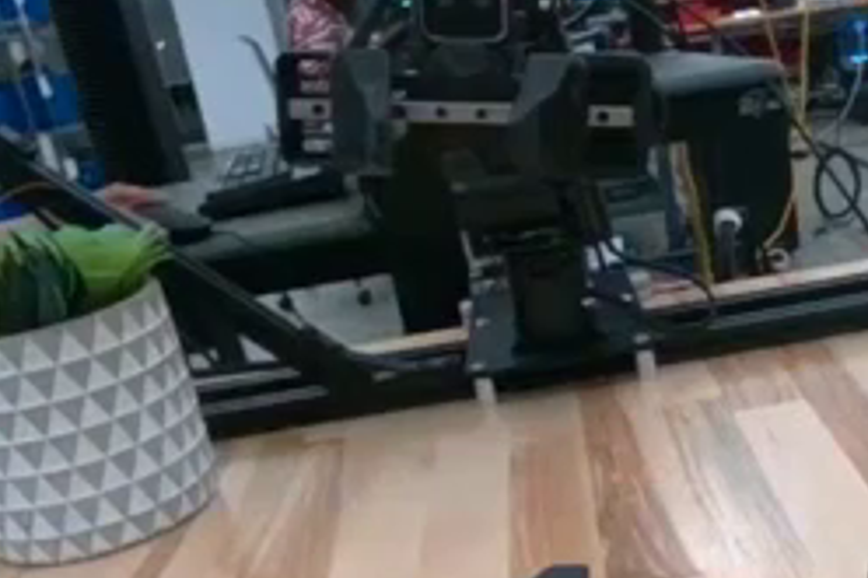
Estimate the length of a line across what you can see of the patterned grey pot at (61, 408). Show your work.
Real size ≈ 12.6 cm
Opposite edges: (37, 329), (105, 550)
Apparent size = sqrt((105 - 37)^2 + (550 - 329)^2) = 231 px
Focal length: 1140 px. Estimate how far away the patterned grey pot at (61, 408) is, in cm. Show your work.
Depth = focal length * real size / apparent size = 1140 * 12.6 / 231 = 62.2 cm
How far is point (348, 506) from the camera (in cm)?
62.2
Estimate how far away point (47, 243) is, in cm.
62.2
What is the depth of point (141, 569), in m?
0.591
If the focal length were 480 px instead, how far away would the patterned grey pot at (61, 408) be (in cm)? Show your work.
Depth = focal length * real size / apparent size = 480 * 12.6 / 231 = 26.2 cm
